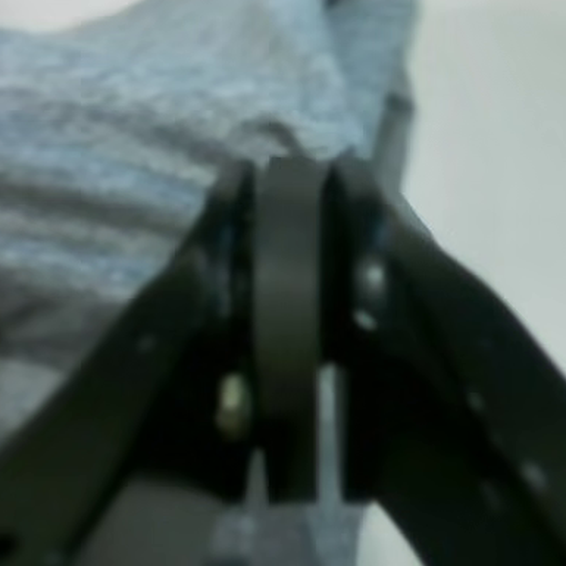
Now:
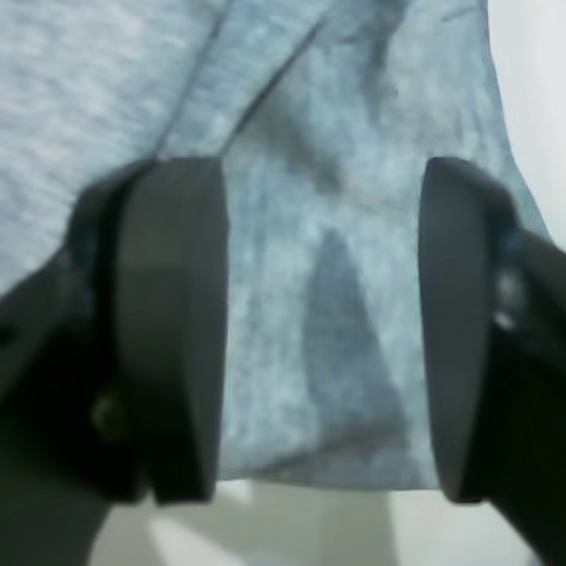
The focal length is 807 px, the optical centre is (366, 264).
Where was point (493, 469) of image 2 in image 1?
on the gripper
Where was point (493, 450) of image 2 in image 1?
on the gripper
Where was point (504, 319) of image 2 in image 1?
on the gripper
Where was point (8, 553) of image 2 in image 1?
on the gripper
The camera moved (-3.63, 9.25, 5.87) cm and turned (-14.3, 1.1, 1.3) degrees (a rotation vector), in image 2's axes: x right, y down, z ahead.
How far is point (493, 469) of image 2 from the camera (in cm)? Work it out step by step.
In image 1: it moves with the camera, so can't triangulate
Estimated depth ≈ 9.2 cm
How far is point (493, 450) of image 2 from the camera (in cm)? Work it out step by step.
In image 1: it moves with the camera, so can't triangulate
Estimated depth ≈ 9.1 cm
